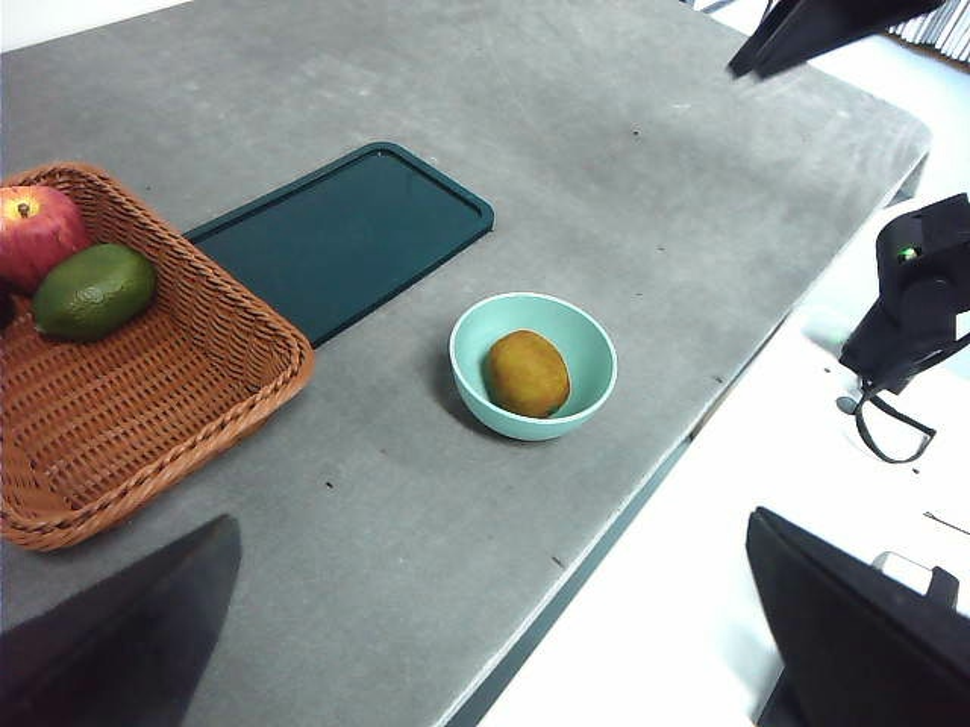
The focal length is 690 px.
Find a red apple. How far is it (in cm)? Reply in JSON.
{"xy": [41, 226], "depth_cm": 46.7}
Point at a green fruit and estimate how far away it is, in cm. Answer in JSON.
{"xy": [102, 287], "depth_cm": 46.5}
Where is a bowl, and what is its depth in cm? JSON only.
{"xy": [581, 340], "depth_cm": 52.0}
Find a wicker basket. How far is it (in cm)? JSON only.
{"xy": [109, 420], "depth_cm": 45.4}
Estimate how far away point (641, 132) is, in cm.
79.4
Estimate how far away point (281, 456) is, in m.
0.465
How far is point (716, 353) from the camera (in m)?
0.585
